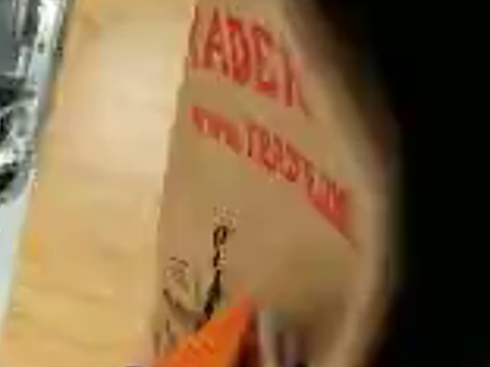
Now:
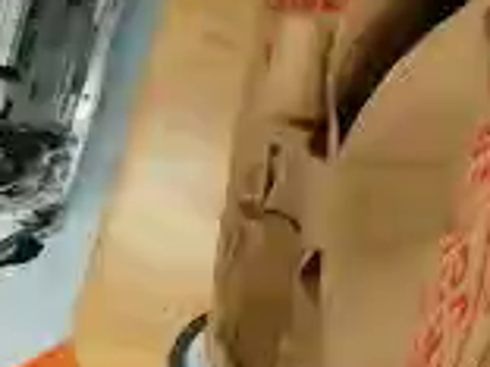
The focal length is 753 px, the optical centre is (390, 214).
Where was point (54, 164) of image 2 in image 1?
[8, 123]
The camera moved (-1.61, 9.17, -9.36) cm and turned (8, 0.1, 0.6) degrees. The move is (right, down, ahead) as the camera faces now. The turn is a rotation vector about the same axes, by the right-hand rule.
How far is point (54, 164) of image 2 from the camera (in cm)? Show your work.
Match in image 1: (8, 123)
Lens distortion: small
Corrected for the turn = (8, 123) rotated by (-8, -0.1, -0.6) degrees = (9, 233)
Disparity in y = 233 − 164 = 69 px
Pixels from centre = 233 − 214 = 19 px
Depth = (focal length × move down − pixels from centre × move ahead) ÷ disparity = (753 × 9.17 − 19 × (-9.36)) ÷ 69 = (6905.01 − (-177.84)) ÷ 69 = 7082.85 ÷ 69 = 102.7 cm
